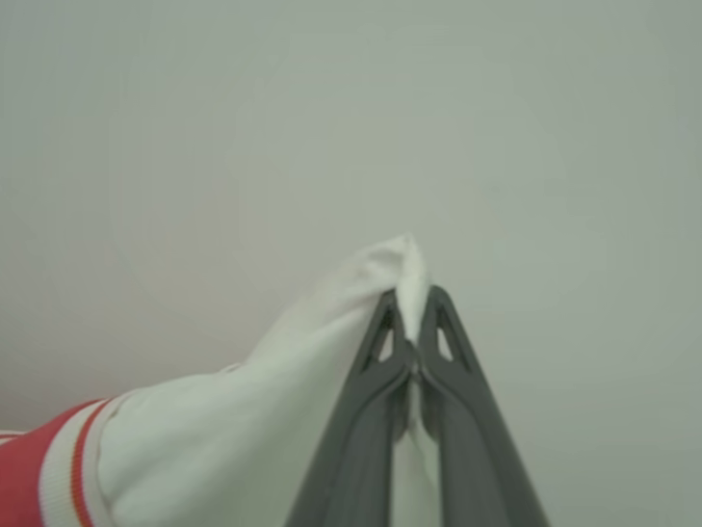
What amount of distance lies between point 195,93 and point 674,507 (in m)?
0.401

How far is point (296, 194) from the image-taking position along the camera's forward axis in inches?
11.43

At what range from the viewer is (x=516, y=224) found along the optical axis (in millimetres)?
269

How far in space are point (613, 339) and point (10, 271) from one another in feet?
1.272

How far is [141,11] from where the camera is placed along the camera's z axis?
297 mm

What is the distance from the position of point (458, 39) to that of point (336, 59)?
71 millimetres

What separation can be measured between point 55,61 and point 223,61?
110mm

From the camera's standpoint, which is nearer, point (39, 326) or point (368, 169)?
point (368, 169)

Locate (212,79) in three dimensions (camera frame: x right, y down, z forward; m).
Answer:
(-0.082, -0.110, 0.294)

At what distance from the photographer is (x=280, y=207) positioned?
293 mm

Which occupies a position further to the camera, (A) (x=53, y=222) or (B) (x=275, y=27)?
(A) (x=53, y=222)

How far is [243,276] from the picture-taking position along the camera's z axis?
0.301 meters

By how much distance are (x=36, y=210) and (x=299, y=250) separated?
17.7 cm

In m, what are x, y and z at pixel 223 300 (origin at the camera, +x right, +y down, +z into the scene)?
(-0.078, 0.023, 0.305)

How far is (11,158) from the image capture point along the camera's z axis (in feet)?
1.070

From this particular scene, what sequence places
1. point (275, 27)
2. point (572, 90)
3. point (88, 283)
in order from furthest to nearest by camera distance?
point (88, 283) → point (275, 27) → point (572, 90)

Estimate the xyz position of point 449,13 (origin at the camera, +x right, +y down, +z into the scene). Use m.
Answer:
(0.055, -0.141, 0.262)

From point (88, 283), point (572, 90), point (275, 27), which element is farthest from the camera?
point (88, 283)

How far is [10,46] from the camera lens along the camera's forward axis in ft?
1.041

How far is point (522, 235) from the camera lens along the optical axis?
0.269 meters

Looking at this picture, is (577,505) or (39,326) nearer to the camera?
(577,505)

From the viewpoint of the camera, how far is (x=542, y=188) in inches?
10.41

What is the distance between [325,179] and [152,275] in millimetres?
125
